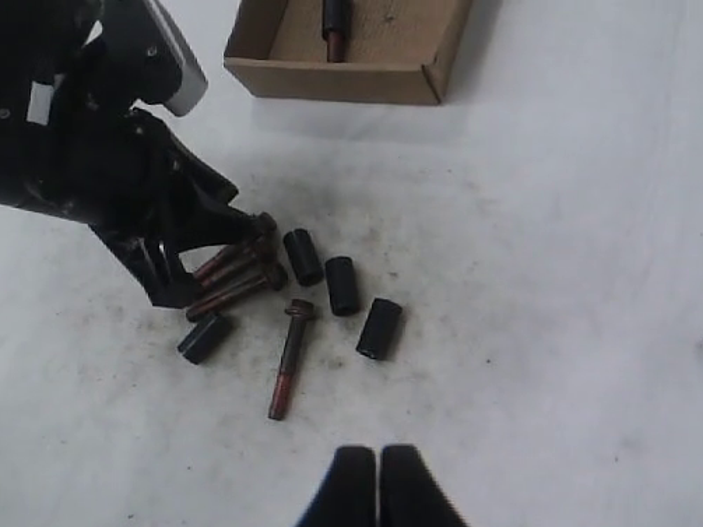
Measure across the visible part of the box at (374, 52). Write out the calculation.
Physical size ≈ 16.3 cm
Endpoints: (225, 52), (456, 52)
Size in the image = 456 - 225 = 231 px
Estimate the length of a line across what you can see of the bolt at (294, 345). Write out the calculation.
Physical size ≈ 7.2 cm
Endpoints: (283, 418), (302, 301)
Size in the image = √((302 - 283)² + (418 - 301)²) = 119 px
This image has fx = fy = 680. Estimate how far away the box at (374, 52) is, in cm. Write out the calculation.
Depth = focal length × physical size / size in the image = 680 × 16.3 / 231 = 48.0 cm
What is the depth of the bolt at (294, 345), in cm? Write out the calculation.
Depth = focal length × physical size / size in the image = 680 × 7.2 / 119 = 41.1 cm
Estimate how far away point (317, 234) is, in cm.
45.2
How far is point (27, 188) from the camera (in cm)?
31.3
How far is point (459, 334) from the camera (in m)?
0.395
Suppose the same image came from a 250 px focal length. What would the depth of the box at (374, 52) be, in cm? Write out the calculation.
Depth = focal length × physical size / size in the image = 250 × 16.3 / 231 = 17.6 cm
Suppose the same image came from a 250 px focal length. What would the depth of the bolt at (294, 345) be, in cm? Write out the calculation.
Depth = focal length × physical size / size in the image = 250 × 7.2 / 119 = 15.1 cm
